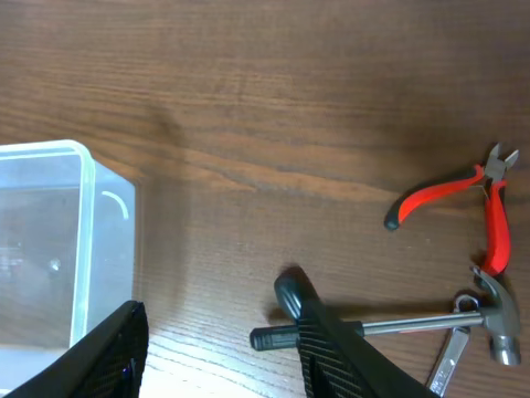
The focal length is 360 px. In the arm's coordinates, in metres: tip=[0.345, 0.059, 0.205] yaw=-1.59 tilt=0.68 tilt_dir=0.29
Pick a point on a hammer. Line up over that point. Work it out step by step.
Hammer: at (496, 316)
Where the gripper would land: (279, 294)
Gap right in the image ~ 0.147 m
Gap up in the image ~ -0.013 m
Image right, in the arm's axes = (cos(yaw), sin(yaw)) = (cos(-1.59), sin(-1.59)) = (-0.019, -1.000)
Image up, in the arm's axes = (-sin(yaw), cos(yaw)) = (1.000, -0.019)
Move = gap right * image right + gap up * image up = 0.147 * (-0.019, -1.000) + (-0.013) * (1.000, -0.019) = (-0.016, -0.147) m
New position = tip + move = (0.345, 0.059) + (-0.016, -0.147) = (0.329, -0.088) m
Length of the move = sqrt((-0.016)**2 + (-0.147)**2) = 0.148 m
Lined up to begin with (within 0.02 m)? 0.148 >= 0.02, so no
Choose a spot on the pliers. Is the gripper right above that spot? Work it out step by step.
Pliers: at (488, 175)
Where the gripper would land: (279, 294)
Gap right in the image ~ 0.160 m
Gap up in the image ~ 0.089 m
Image right, in the arm's axes = (cos(yaw), sin(yaw)) = (cos(-1.59), sin(-1.59)) = (-0.019, -1.000)
Image up, in the arm's axes = (-sin(yaw), cos(yaw)) = (1.000, -0.019)
Move = gap right * image right + gap up * image up = 0.160 * (-0.019, -1.000) + 0.089 * (1.000, -0.019) = (0.086, -0.162) m
New position = tip + move = (0.345, 0.059) + (0.086, -0.162) = (0.431, -0.103) m
Length of the move = sqrt(0.086**2 + (-0.162)**2) = 0.183 m
Lined up (within 0.02 m)? 0.183 >= 0.02, so no
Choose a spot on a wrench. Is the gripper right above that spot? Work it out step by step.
Wrench: at (458, 335)
Where the gripper would land: (279, 294)
Gap right in the image ~ 0.126 m
Gap up in the image ~ -0.028 m
Image right, in the arm's axes = (cos(yaw), sin(yaw)) = (cos(-1.59), sin(-1.59)) = (-0.019, -1.000)
Image up, in the arm's axes = (-sin(yaw), cos(yaw)) = (1.000, -0.019)
Move = gap right * image right + gap up * image up = 0.126 * (-0.019, -1.000) + (-0.028) * (1.000, -0.019) = (-0.030, -0.125) m
New position = tip + move = (0.345, 0.059) + (-0.030, -0.125) = (0.315, -0.066) m
Length of the move = sqrt((-0.030)**2 + (-0.125)**2) = 0.129 m
Lined up (within 0.02 m)? 0.129 >= 0.02, so no
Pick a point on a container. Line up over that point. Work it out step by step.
Container: at (0, 221)
Where the gripper would land: (279, 294)
Gap right in the image ~ -0.294 m
Gap up in the image ~ 0.069 m
Image right, in the arm's axes = (cos(yaw), sin(yaw)) = (cos(-1.59), sin(-1.59)) = (-0.019, -1.000)
Image up, in the arm's axes = (-sin(yaw), cos(yaw)) = (1.000, -0.019)
Move = gap right * image right + gap up * image up = -0.294 * (-0.019, -1.000) + 0.069 * (1.000, -0.019) = (0.075, 0.293) m
New position = tip + move = (0.345, 0.059) + (0.075, 0.293) = (0.420, 0.352) m
Length of the move = sqrt(0.075**2 + 0.293**2) = 0.302 m
Lined up to begin with (within 0.02 m)? 0.302 >= 0.02, so no
